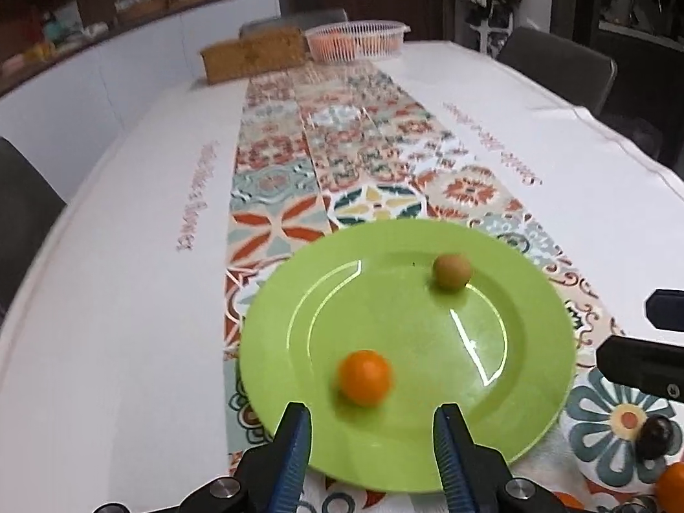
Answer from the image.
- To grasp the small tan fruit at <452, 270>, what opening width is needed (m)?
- 0.029 meters
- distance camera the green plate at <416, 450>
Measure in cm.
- 20.3 centimeters
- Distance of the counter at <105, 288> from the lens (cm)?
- 33.2 centimeters
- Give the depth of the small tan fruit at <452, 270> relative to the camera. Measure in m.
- 0.279 meters
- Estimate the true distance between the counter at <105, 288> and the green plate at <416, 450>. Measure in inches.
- 13.0 inches
